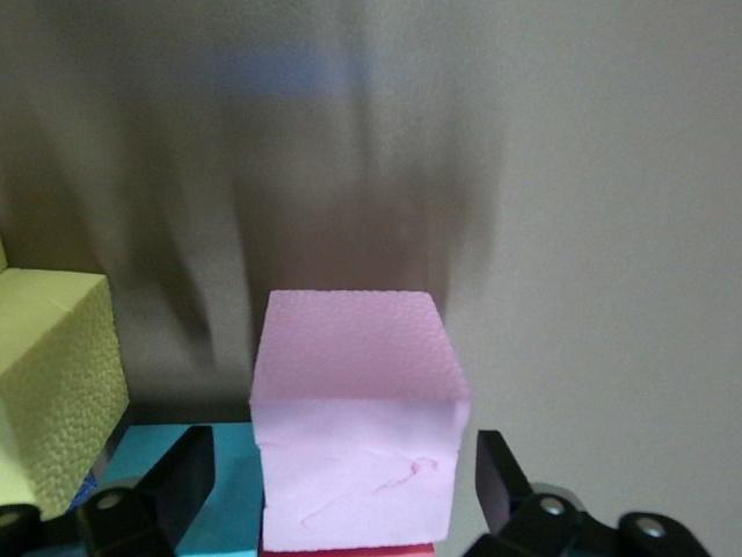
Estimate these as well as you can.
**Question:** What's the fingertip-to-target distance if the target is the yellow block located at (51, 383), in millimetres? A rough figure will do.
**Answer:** 96 millimetres

